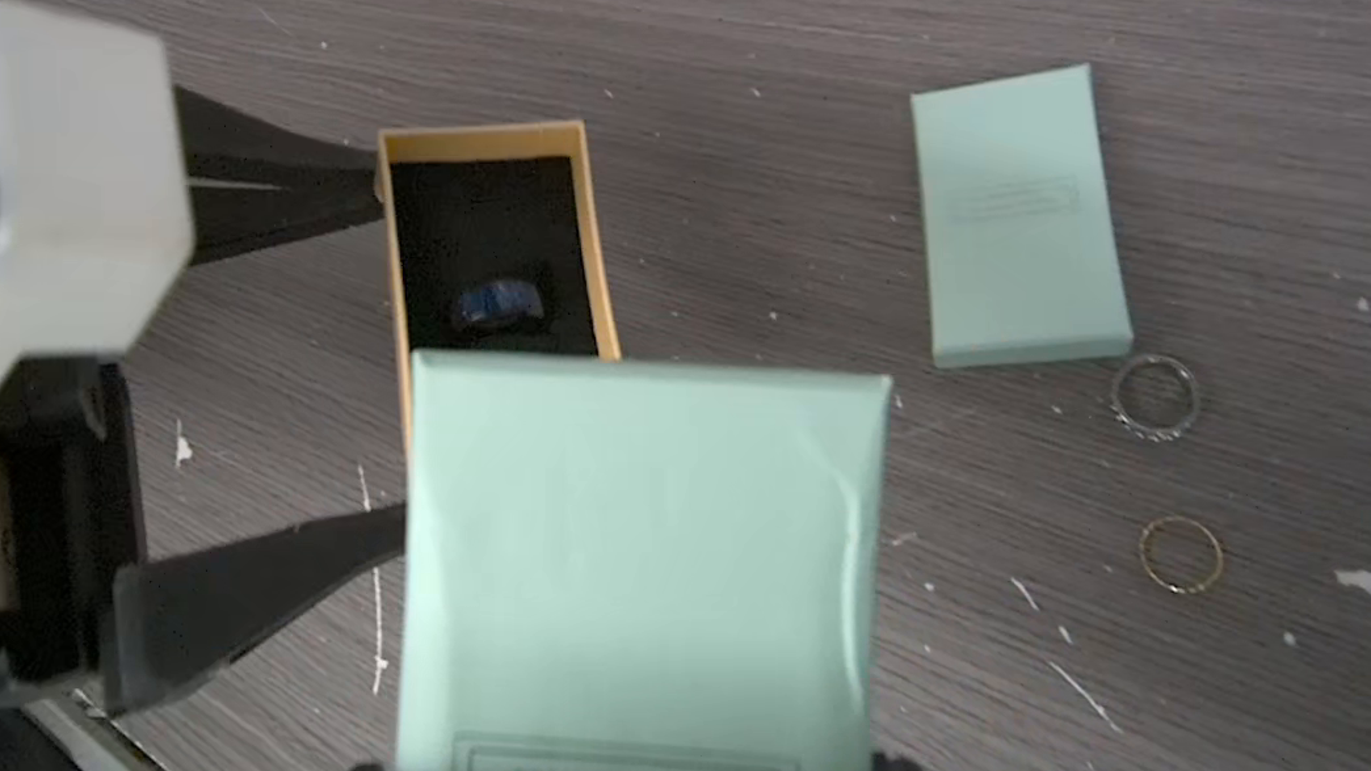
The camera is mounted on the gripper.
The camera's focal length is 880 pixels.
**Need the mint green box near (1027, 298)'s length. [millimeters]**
Probably 82 millimetres.

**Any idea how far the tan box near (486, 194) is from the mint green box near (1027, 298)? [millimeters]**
That's roughly 151 millimetres.

